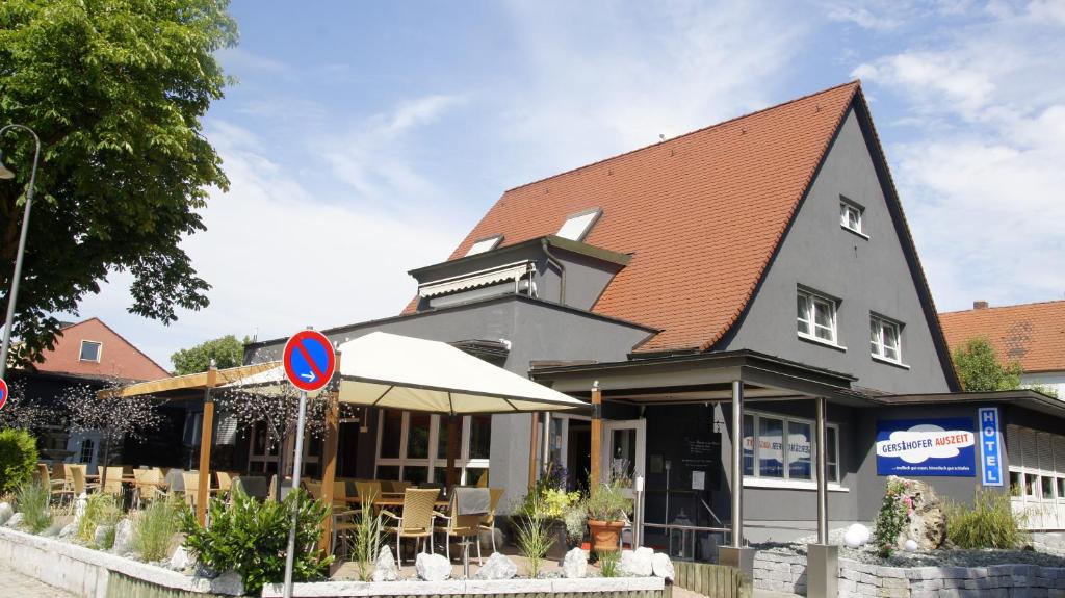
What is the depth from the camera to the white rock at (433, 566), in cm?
855.9
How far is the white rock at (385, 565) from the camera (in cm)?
830.5
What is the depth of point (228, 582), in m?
7.840
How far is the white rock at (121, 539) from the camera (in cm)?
927.3
